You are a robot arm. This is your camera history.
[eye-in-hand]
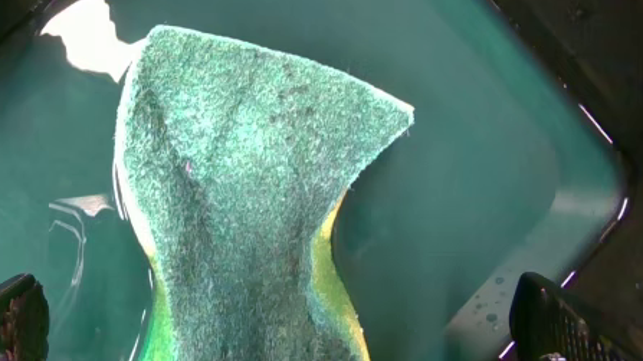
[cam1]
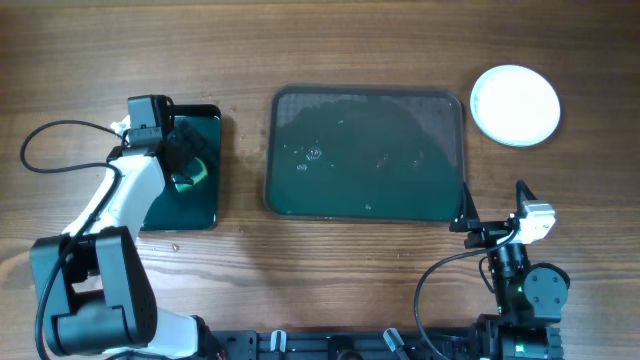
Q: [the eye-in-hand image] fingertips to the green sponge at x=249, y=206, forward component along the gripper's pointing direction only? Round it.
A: 2 cm
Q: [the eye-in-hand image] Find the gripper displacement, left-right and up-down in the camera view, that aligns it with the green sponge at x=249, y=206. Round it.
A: 1 cm left / 1 cm up
